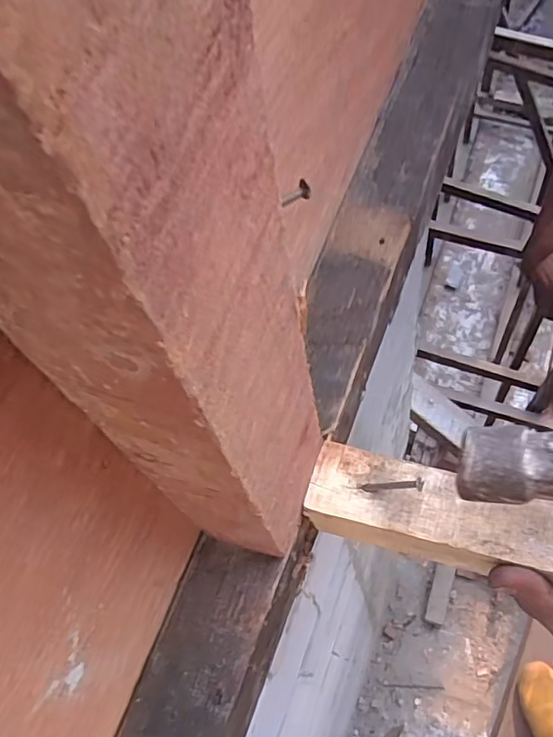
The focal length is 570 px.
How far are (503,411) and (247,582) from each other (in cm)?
138.5

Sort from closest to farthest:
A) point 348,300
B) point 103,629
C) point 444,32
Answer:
point 103,629 → point 348,300 → point 444,32

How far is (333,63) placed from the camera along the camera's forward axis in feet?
1.07

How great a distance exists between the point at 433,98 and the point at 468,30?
0.280 feet

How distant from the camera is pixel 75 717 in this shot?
223 mm

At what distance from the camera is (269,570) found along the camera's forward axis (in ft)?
0.93

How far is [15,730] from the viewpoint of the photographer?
18.9 cm

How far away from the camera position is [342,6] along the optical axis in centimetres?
31.6

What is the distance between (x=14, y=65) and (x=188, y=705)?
263mm

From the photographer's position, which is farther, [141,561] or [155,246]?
[141,561]

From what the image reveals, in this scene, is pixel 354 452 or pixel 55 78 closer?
pixel 55 78

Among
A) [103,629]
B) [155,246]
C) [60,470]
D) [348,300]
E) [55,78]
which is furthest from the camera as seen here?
[348,300]

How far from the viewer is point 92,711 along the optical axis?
0.768ft

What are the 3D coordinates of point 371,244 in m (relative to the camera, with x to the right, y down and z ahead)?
(0.067, -0.072, 0.384)

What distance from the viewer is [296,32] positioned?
275 mm

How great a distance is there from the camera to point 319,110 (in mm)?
321

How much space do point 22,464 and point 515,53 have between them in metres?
2.38

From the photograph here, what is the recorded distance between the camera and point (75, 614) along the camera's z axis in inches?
8.21

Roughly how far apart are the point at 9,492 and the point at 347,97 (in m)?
0.29

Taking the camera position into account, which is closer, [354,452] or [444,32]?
[354,452]

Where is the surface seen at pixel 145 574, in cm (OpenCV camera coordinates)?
(-5.5, 9.5, 25.4)

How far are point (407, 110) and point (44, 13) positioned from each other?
1.307 feet

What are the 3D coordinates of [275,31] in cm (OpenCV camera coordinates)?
(0.6, -12.3, 25.6)
